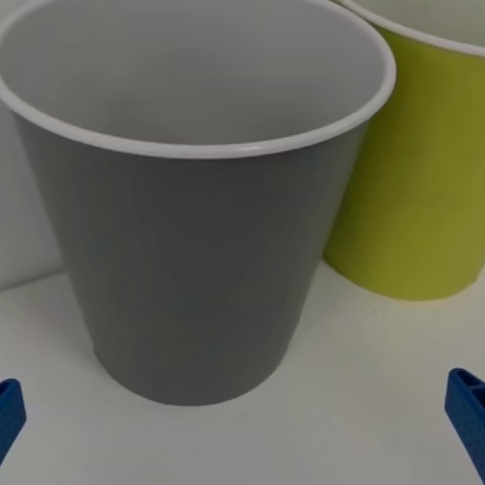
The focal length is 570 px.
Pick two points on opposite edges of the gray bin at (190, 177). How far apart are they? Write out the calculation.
Real size ≈ 18.4 cm
Edge pixels: (56, 230), (385, 100)
Apparent size = √((385 − 56)² + (230 − 100)²) = 354 px
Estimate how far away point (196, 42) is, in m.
0.386
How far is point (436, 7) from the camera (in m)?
0.471
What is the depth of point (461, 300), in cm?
48.4
